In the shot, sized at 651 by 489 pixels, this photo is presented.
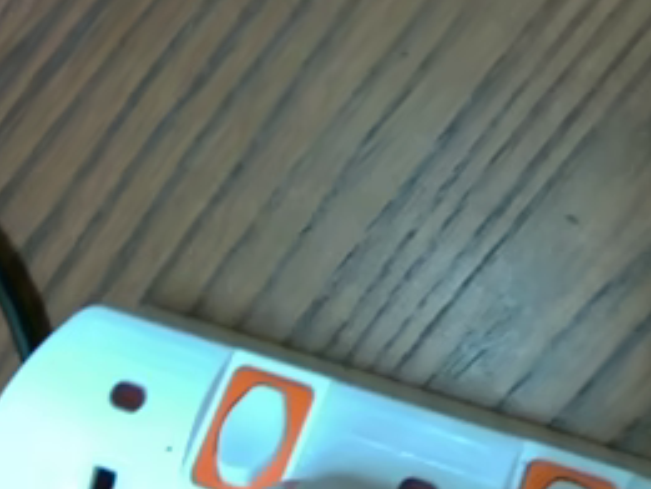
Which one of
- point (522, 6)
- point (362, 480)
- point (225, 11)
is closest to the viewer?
point (362, 480)

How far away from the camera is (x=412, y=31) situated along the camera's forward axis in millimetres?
165

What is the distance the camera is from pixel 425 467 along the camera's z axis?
132 millimetres

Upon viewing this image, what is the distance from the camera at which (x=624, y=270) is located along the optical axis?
14.6 cm

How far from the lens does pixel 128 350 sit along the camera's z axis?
0.155 meters

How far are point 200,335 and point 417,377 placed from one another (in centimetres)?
4.1

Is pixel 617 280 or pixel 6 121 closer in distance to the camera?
pixel 617 280

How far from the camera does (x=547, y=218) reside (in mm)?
152

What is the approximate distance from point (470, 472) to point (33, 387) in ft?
0.265

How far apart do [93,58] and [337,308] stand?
0.077 metres

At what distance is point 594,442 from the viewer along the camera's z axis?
0.145m

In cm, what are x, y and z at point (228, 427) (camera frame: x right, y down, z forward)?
(-1.6, 3.2, 14.5)

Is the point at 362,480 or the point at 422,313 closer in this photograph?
the point at 362,480

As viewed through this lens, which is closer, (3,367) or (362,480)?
(362,480)

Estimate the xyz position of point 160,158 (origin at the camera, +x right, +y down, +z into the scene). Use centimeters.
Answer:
(-3.3, -1.8, 18.3)

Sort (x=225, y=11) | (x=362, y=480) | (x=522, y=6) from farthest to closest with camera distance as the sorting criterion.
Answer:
(x=225, y=11) > (x=522, y=6) > (x=362, y=480)

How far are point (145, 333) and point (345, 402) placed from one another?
0.040 metres

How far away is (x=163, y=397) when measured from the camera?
15.0 cm

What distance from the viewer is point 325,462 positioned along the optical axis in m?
0.137

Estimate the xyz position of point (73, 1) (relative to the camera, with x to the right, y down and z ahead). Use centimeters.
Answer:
(-5.2, -5.2, 19.4)

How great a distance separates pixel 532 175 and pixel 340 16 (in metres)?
0.052

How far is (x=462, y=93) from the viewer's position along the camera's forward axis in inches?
6.32

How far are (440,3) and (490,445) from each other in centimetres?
8.8
